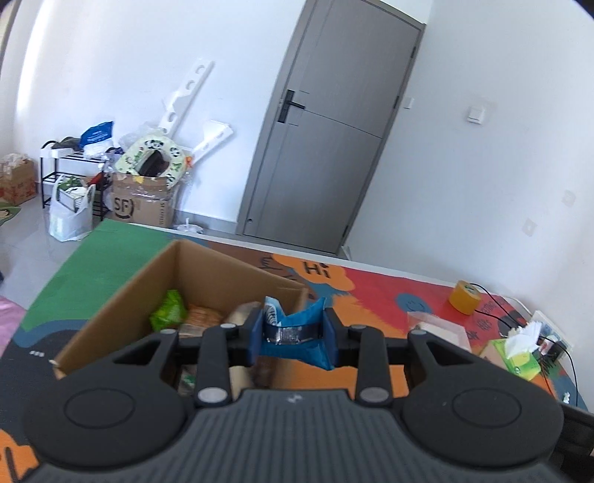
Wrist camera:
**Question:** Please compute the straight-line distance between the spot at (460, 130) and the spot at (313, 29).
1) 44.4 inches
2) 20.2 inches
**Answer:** 1

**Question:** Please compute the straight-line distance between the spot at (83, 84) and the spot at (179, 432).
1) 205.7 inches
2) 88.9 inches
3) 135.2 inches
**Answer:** 2

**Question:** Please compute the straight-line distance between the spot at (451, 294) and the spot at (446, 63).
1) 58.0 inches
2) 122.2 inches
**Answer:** 1

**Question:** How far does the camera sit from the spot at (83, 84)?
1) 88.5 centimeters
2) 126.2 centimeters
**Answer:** 2

